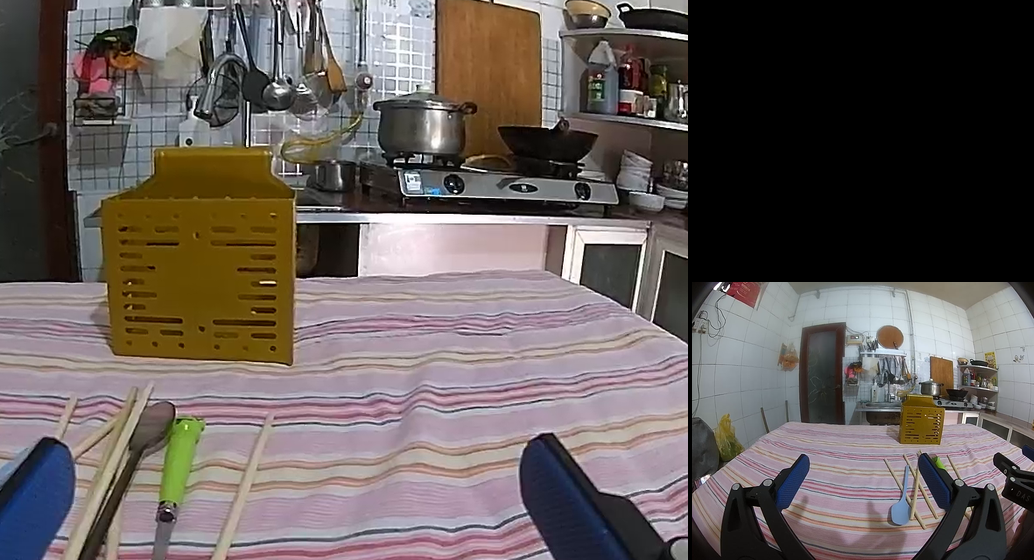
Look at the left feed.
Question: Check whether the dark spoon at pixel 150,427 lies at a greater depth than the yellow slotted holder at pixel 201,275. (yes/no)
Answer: No

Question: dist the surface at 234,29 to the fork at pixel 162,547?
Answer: 158.2 centimetres

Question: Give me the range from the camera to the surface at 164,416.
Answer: 31.3 centimetres

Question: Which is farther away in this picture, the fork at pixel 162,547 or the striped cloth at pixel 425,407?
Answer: The striped cloth

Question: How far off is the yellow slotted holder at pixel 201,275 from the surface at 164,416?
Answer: 12.8 centimetres

